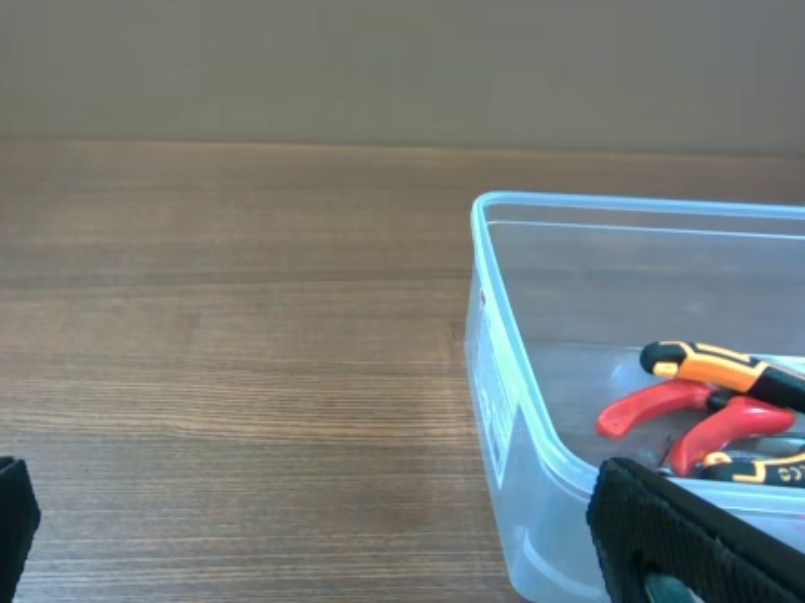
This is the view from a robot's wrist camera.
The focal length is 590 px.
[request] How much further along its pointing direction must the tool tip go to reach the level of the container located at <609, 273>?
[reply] 227 mm along the approach axis.
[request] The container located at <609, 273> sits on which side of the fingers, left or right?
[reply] For the container located at <609, 273>, it's right.
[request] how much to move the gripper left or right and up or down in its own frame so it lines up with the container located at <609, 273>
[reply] You'd move 163 mm to the right and 71 mm down.
